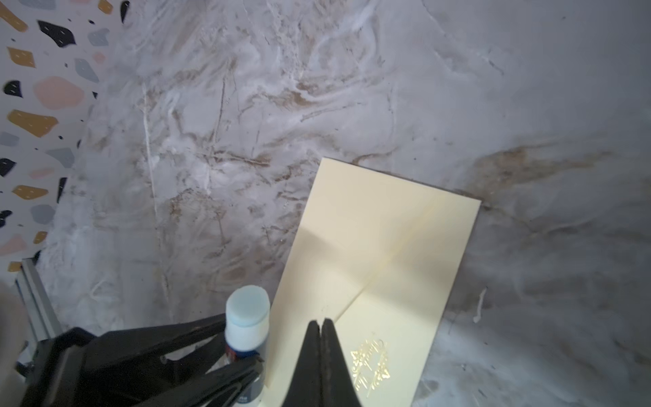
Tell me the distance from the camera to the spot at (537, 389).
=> 0.111 meters.
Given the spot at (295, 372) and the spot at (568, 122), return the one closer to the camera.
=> The spot at (295, 372).
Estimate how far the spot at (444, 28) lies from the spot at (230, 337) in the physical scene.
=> 0.229 meters.
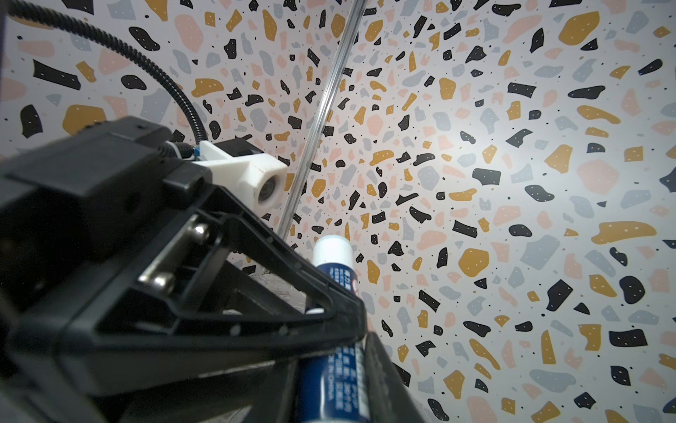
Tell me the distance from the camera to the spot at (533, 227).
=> 0.493 meters.
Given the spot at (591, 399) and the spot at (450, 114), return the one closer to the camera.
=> The spot at (591, 399).
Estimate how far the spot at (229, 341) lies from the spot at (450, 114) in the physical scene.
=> 0.696 meters.
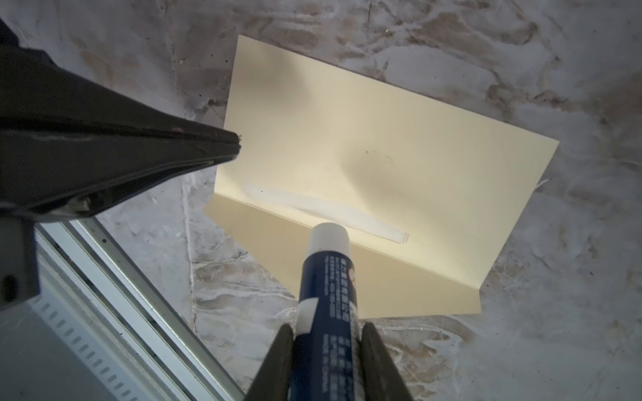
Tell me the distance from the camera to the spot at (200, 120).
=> 0.192 meters.
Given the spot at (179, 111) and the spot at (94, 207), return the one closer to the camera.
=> The spot at (94, 207).
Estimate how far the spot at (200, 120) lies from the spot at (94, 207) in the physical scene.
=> 0.095 meters.
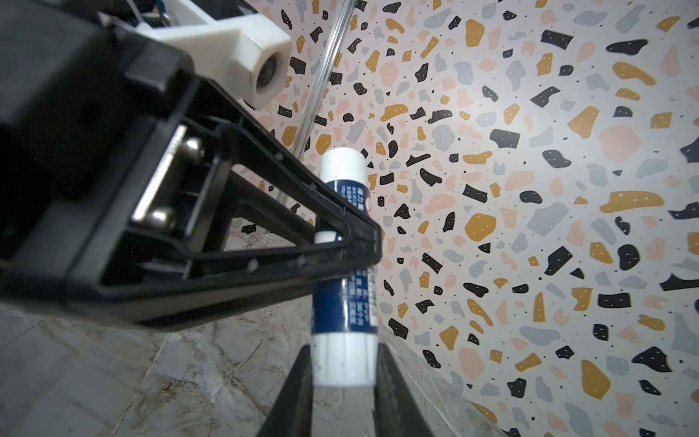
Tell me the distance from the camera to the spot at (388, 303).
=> 0.679 meters.
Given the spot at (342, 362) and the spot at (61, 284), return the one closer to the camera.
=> The spot at (61, 284).
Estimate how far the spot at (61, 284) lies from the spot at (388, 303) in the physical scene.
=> 0.692 meters.
